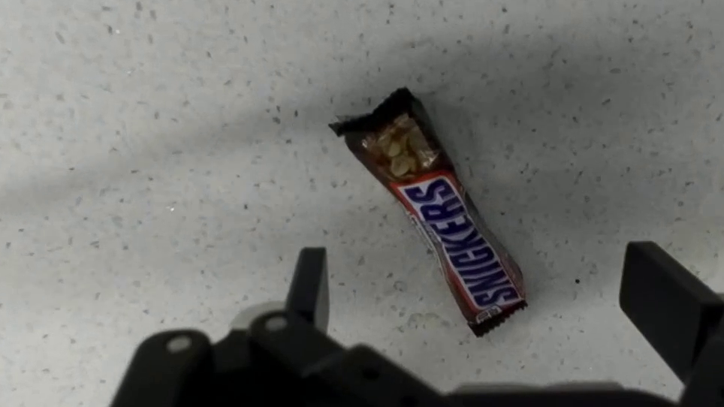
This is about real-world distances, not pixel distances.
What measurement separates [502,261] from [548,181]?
1.76 inches

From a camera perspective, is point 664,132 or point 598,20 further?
point 664,132

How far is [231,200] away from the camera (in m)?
0.234

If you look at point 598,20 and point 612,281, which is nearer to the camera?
point 598,20

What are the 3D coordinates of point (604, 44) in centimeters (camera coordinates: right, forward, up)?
(10.2, 22.7, 6.6)

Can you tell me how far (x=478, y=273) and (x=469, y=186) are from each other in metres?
0.039

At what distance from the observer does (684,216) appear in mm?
266

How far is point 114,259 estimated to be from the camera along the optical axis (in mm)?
237

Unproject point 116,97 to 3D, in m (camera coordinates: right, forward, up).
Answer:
(-0.094, 0.212, 0.040)

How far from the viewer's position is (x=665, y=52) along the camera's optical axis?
23.2cm

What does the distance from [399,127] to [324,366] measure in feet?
0.419

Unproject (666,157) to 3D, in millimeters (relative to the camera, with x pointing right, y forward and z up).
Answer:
(141, 252, 21)

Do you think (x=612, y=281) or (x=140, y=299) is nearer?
(x=140, y=299)

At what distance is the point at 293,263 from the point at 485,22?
132mm

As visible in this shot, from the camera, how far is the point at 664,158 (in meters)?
0.252

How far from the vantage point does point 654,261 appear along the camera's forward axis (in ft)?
0.459

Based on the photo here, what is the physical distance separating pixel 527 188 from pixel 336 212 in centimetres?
8.8

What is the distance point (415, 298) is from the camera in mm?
265

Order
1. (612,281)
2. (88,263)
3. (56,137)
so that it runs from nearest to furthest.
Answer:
(56,137), (88,263), (612,281)

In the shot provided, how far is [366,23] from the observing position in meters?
0.213

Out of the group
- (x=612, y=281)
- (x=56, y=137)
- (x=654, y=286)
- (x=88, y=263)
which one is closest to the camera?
(x=654, y=286)

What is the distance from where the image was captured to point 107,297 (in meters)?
0.244

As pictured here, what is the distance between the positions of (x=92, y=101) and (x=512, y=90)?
6.60 inches
